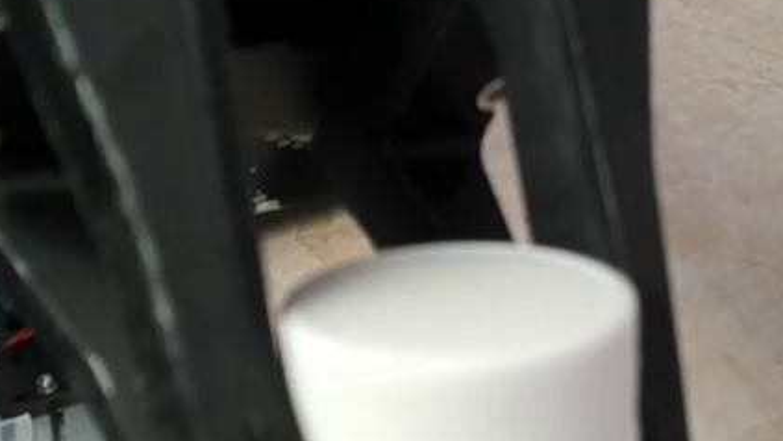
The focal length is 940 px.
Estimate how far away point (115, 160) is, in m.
0.064
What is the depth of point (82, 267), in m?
0.090
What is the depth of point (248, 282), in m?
0.065
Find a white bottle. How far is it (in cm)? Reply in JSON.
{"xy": [463, 375], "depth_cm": 6.1}
